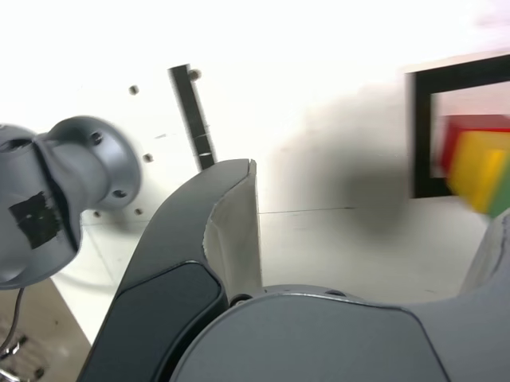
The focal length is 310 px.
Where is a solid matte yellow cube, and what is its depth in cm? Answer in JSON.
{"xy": [479, 163], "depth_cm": 18.0}
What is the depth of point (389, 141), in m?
0.255
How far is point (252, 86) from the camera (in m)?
0.261
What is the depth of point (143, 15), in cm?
25.5
